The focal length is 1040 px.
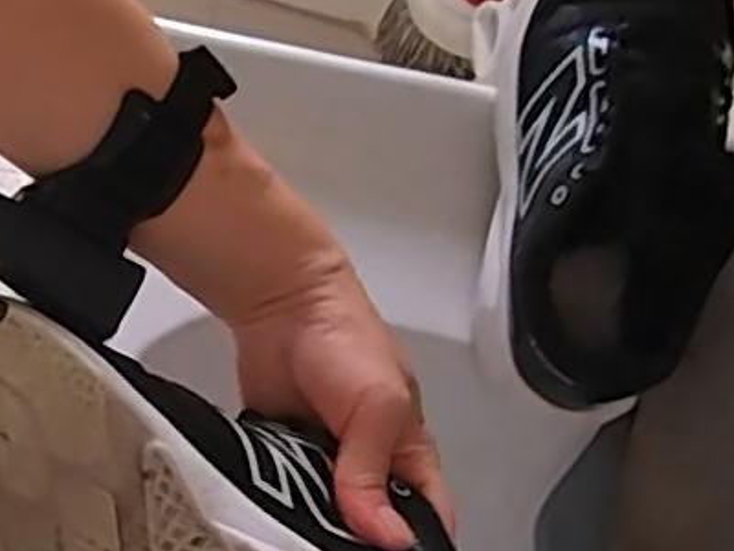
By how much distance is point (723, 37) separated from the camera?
22.60 inches

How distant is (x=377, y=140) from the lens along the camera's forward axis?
613 millimetres

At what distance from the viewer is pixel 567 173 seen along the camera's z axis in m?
0.518

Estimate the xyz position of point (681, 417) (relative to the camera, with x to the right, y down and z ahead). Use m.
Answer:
(0.160, 0.076, 0.592)

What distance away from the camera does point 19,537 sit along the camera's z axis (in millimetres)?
341

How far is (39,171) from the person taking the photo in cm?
36.5

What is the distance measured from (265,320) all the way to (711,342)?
297 millimetres

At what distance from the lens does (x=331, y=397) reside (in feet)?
1.285

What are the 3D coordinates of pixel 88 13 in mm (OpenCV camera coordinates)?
(-92, -87, 337)

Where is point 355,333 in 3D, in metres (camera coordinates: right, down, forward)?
(-0.006, 0.022, 0.399)

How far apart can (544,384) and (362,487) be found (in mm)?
194

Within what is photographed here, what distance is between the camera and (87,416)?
1.084 feet

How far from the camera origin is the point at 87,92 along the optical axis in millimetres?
348

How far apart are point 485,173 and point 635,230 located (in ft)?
0.299

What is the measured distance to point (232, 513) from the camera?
332 millimetres
